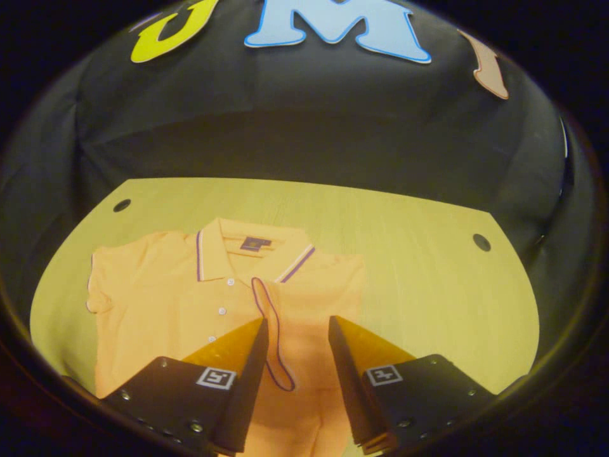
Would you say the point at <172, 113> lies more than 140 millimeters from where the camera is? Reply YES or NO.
YES
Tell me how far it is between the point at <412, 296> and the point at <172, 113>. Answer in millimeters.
About 614 millimeters
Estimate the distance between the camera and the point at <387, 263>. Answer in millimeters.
About 262 millimeters
